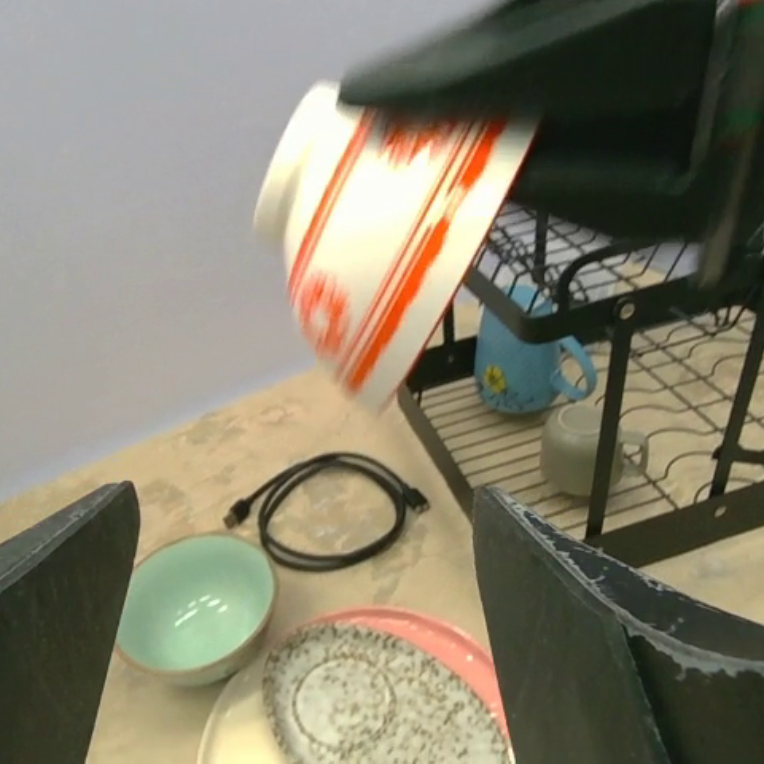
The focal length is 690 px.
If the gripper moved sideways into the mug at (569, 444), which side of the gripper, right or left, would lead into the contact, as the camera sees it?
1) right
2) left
1
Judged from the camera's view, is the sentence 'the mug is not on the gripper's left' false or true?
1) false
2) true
2
